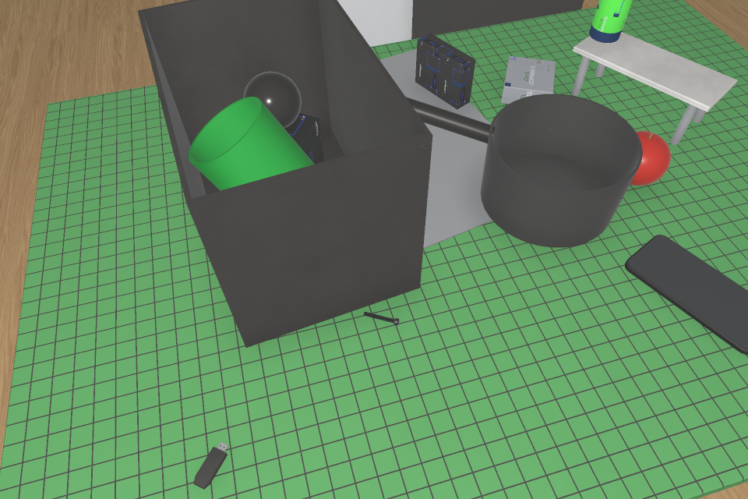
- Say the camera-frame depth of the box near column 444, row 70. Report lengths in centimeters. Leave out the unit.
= 79.5
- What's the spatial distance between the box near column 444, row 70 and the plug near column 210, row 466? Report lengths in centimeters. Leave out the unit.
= 59.4
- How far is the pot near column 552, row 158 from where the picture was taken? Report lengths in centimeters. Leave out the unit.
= 74.5
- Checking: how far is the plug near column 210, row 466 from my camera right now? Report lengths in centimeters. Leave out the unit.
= 50.1
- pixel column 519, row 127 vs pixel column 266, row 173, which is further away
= pixel column 519, row 127
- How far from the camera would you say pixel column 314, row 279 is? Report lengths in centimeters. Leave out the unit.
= 53.7
